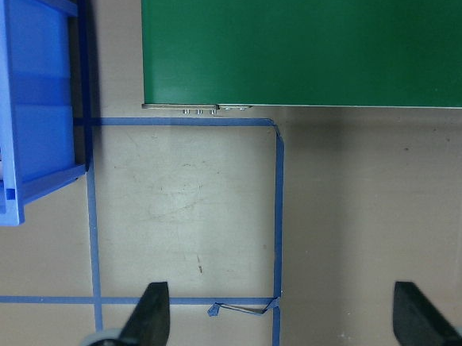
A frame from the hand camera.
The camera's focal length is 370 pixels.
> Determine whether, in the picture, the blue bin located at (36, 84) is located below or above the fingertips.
above
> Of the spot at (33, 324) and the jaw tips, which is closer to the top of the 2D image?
the jaw tips
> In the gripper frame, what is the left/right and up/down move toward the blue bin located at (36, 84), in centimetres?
left: 23.7 centimetres; up: 10.6 centimetres
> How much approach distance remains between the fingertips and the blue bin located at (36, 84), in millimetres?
224 millimetres
